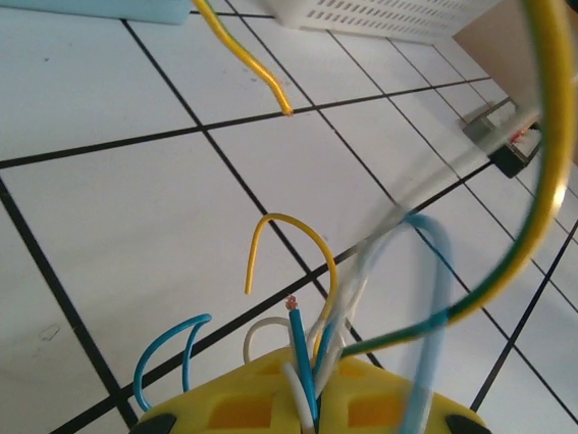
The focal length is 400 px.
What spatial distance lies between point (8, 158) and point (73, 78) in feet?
0.196

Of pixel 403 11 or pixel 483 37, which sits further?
pixel 483 37

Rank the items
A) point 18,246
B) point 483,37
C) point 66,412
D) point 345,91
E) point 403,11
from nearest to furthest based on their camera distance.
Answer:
point 66,412 → point 18,246 → point 345,91 → point 403,11 → point 483,37

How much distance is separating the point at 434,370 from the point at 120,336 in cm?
14.6

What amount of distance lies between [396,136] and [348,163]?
0.077m

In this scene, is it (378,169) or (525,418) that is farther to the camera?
(378,169)

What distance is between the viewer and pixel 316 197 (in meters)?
0.234

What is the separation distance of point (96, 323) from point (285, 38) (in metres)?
0.270

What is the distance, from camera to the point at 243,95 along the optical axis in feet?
0.843

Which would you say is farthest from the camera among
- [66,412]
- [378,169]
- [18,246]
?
[378,169]

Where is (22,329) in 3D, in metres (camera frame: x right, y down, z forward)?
(-0.085, 0.036, 0.129)

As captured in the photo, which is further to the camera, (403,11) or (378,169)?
(403,11)

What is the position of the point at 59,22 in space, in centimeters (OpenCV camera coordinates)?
(-12.2, -10.3, 21.6)

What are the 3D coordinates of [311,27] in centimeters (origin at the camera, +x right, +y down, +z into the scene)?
(1.9, -16.4, 35.0)

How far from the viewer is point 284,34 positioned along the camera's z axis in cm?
33.2

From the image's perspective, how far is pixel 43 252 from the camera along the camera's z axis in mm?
145

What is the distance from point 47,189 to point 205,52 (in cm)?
14.7

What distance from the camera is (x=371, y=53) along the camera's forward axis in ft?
1.306

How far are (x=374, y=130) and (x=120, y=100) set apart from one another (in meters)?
0.185

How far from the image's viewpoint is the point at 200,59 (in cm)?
25.6

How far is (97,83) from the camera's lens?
20.4 centimetres

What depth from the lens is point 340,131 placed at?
288 mm

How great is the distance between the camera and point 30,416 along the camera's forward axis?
0.117 metres
